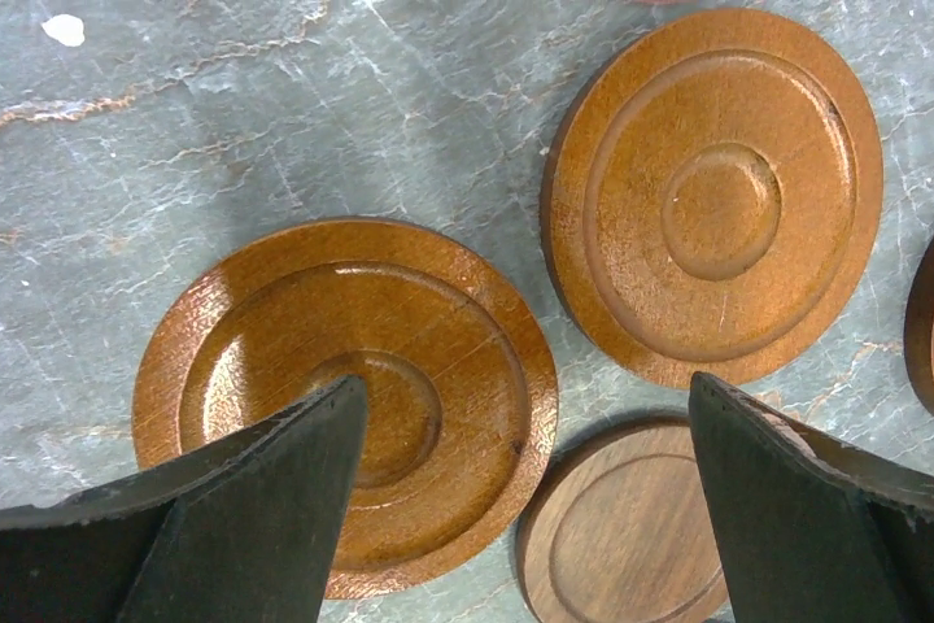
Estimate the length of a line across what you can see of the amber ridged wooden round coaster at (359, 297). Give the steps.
True size ≈ 10.7 cm
Opposite edges: (197, 282), (521, 509)
Size in pixels = √((521 − 197)² + (509 − 282)²) = 396 px
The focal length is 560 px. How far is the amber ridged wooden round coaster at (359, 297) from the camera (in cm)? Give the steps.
Depth = focal length × true size ÷ size in pixels = 560 × 10.7 ÷ 396 = 15.1 cm
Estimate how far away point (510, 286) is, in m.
0.151
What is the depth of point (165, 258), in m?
0.138
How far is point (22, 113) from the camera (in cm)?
12.4
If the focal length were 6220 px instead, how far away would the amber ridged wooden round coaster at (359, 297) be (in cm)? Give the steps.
Depth = focal length × true size ÷ size in pixels = 6220 × 10.7 ÷ 396 = 168.1 cm
